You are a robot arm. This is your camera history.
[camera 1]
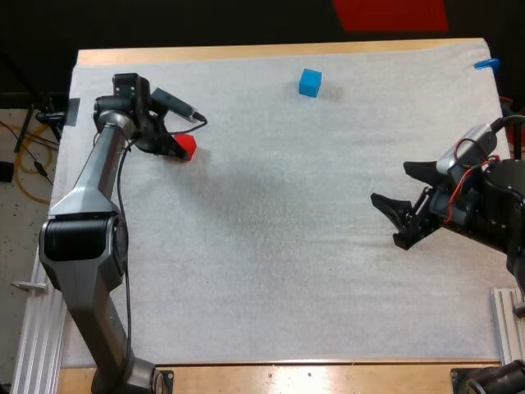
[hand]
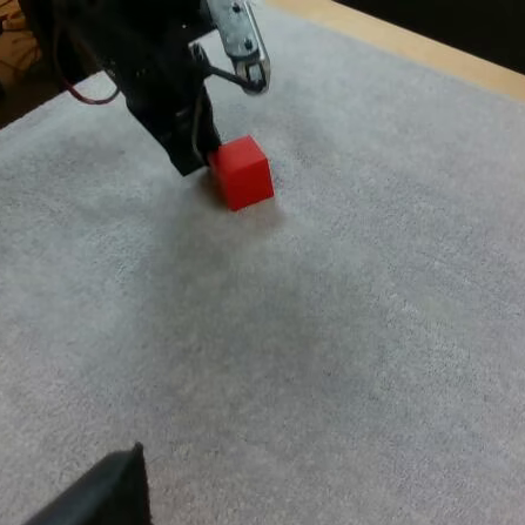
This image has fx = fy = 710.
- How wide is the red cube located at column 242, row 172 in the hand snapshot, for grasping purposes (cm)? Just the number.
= 4.5
